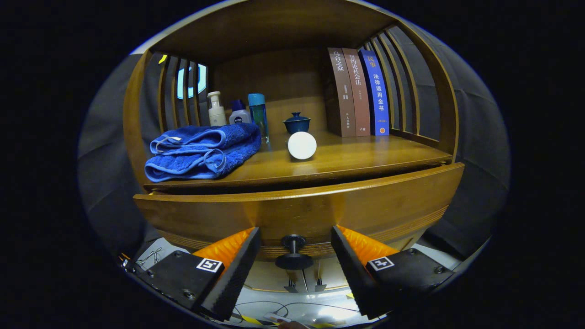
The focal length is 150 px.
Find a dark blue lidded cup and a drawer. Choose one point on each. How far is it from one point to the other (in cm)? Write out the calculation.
Dark blue lidded cup: at (296, 122), depth ≈ 34.6 cm
Drawer: at (301, 212), depth ≈ 12.3 cm
Gap in the image plane ≈ 17.4 cm
Depth gap = 34.6 - 12.3 = 22.3 cm
Distance = √(gap in the image plane² + depth gap²) = √(17.4² + 22.3²) = 28.3 cm
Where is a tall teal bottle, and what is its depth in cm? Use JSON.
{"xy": [258, 114], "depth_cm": 32.5}
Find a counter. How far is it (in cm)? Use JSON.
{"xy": [365, 157], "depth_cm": 17.8}
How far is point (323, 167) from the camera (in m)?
0.163
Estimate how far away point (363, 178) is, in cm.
15.0
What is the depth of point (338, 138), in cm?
31.4
